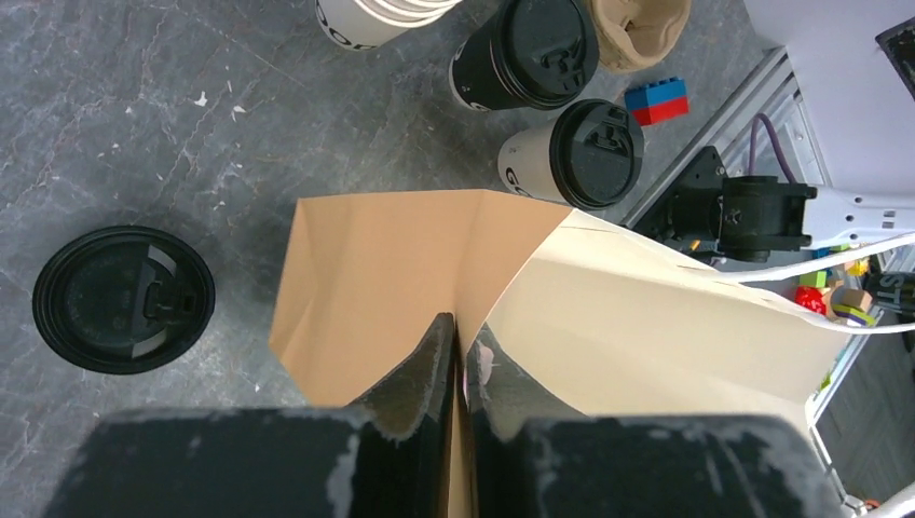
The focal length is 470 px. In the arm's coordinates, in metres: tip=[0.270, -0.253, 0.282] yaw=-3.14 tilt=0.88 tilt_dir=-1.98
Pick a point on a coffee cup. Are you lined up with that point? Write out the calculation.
Coffee cup: at (570, 162)
Spot straight below the gripper: (318, 255)
Error right in the image ≈ 0.170 m
Error up in the image ≈ 0.073 m
Image right, in the arm's axes = (cos(yaw), sin(yaw)) = (cos(-3.14), sin(-3.14)) = (-1.000, -0.002)
Image up, in the arm's axes = (-sin(yaw), cos(yaw)) = (0.002, -1.000)
Move = error right × image right + error up × image up = 0.170 × (-1.000, -0.002) + 0.073 × (0.002, -1.000) = (-0.170, -0.073) m
Target = tip + move = (0.270, -0.253) + (-0.170, -0.073) = (0.100, -0.326) m
Length of the move = √((-0.170)² + (-0.073)²) = 0.185 m
Lined up (within 0.02 m)? 0.185 ≥ 0.02, so no
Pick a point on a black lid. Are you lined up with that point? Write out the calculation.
Black lid: at (125, 290)
Spot straight below the gripper: (318, 255)
Error right in the image ≈ -0.128 m
Error up in the image ≈ -0.014 m
Image right, in the arm's axes = (cos(yaw), sin(yaw)) = (cos(-3.14), sin(-3.14)) = (-1.000, -0.002)
Image up, in the arm's axes = (-sin(yaw), cos(yaw)) = (0.002, -1.000)
Move = error right × image right + error up × image up = -0.128 × (-1.000, -0.002) + (-0.014) × (0.002, -1.000) = (0.128, 0.014) m
Target = tip + move = (0.270, -0.253) + (0.128, 0.014) = (0.398, -0.239) m
Length of the move = √(0.128² + 0.014²) = 0.129 m
Lined up (within 0.02 m)? 0.129 ≥ 0.02, so no
